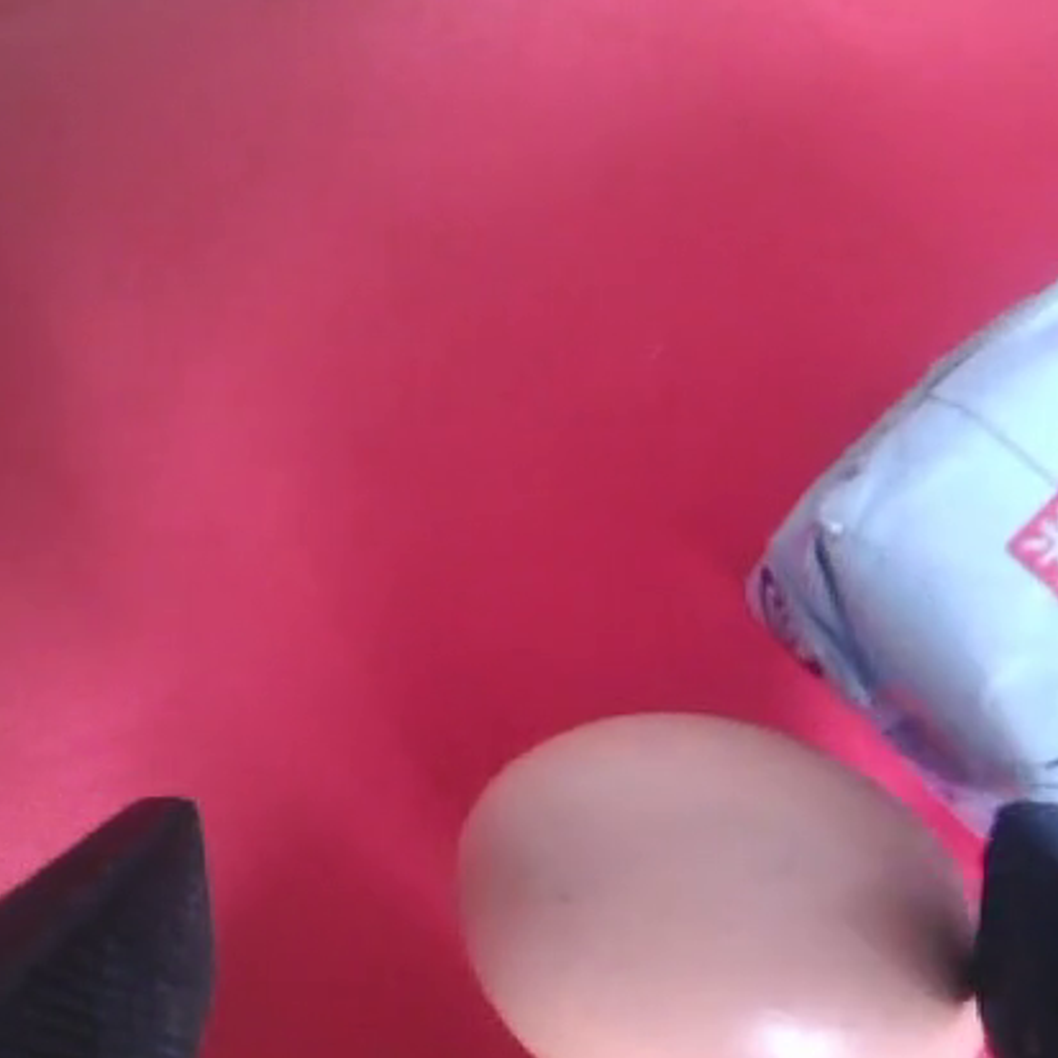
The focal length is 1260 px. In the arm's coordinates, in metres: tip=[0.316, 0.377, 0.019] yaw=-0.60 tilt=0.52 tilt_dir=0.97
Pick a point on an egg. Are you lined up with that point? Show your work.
Egg: pixel (710, 961)
Where the gripper would land: (603, 889)
Error right in the image ≈ 0.010 m
Error up in the image ≈ -0.006 m
Image right, in the arm's axes = (cos(yaw), sin(yaw)) = (cos(-0.60), sin(-0.60)) = (0.825, -0.565)
Image up, in the arm's axes = (-sin(yaw), cos(yaw)) = (0.565, 0.825)
Move = error right × image right + error up × image up = 0.010 × (0.825, -0.565) + (-0.006) × (0.565, 0.825) = (0.005, -0.011) m
New position = tip + move = (0.316, 0.377) + (0.005, -0.011) = (0.321, 0.366) m
Distance to move = √(0.005² + (-0.011)²) = 0.012 m
Lined up (within 0.02 m)? 0.012 < 0.02, so yes
